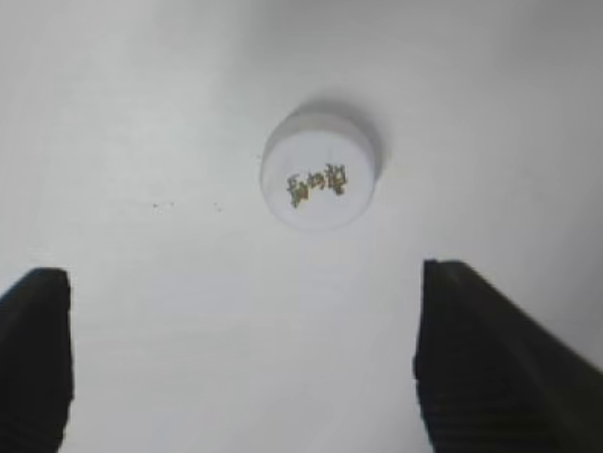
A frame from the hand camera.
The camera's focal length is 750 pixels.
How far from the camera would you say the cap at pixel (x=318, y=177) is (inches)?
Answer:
6.6 inches
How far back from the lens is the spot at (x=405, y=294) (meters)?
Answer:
0.186 meters
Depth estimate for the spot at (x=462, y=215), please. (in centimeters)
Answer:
17.6 centimeters
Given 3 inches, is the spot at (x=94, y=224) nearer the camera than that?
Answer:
No
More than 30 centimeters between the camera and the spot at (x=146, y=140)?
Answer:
No
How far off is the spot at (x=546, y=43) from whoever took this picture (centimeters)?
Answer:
15.9 centimeters
